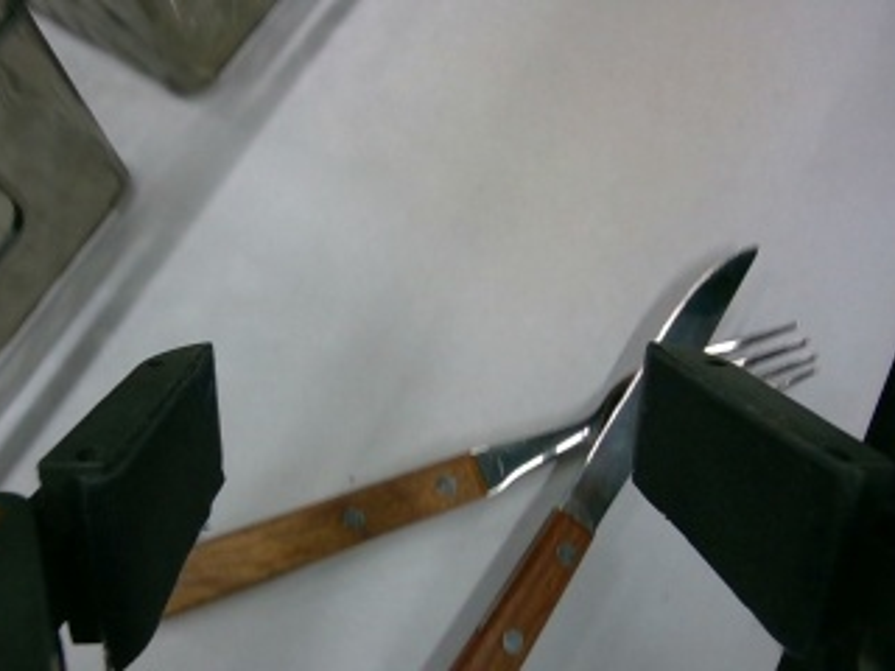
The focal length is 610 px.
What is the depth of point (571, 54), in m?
0.221
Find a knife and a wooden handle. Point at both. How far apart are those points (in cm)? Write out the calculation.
Knife: at (502, 638), depth ≈ 16.1 cm
Wooden handle: at (300, 538), depth ≈ 16.3 cm
Gap across the image ≈ 6.0 cm
Depth gap = 16.3 − 16.1 = 0.2 cm
Distance = √(gap across the image² + depth gap²) = √(6.0² + 0.2²) = 6.0 cm
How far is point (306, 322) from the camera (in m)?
0.190
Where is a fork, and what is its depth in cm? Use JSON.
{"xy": [244, 557], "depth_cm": 16.2}
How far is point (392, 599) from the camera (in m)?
0.169
